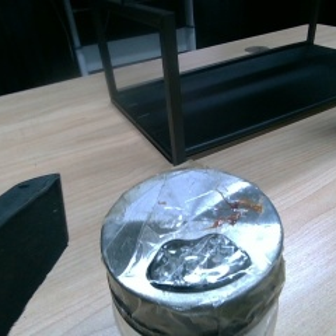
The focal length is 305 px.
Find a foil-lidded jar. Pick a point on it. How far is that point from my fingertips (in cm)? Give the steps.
Where the fingertips would meet: at (204, 188), depth ≈ 11.4 cm
Foil-lidded jar: at (191, 242), depth ≈ 8.3 cm
Ahead = object depth − fingertip depth = 8.3 − 11.4 = -3.1 cm
Right of the fingertips ≈ -0.6 cm
Down from the fingertips ≈ 1.3 cm
Total distance = √(ahead² + right² + down²) = √((-3.1)² + (-0.6)² + 1.3²) = 3.4 cm
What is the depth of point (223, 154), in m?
0.27
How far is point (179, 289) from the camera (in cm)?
7.3
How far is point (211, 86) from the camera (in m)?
0.39
